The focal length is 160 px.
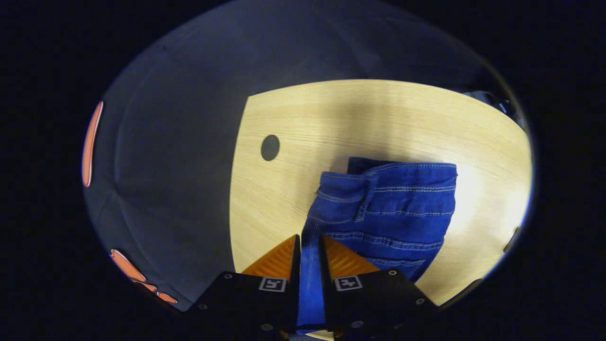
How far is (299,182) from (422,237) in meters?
0.188

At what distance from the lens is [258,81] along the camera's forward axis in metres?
0.297

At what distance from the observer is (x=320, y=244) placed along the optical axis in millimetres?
118

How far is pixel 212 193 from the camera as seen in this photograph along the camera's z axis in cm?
30.2

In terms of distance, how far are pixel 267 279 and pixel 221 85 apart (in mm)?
355

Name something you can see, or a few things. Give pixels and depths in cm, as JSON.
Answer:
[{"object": "table", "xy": [378, 118], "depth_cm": 15.9}]

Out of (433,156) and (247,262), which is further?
(247,262)

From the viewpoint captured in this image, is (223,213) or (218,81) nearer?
(218,81)

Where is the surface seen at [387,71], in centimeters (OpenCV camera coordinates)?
(29.4, -40.9, 34.9)

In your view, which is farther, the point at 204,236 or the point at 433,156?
the point at 204,236

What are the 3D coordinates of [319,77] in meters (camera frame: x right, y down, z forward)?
(0.044, -0.311, 0.347)

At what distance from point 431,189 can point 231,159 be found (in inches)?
15.04

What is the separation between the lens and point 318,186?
20.9cm

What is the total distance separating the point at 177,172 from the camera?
209 mm

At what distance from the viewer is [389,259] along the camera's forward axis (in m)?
0.123

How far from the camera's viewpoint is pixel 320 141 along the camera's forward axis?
0.680 feet

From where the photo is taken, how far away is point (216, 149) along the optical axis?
28.5 centimetres

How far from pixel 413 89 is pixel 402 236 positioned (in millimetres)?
202
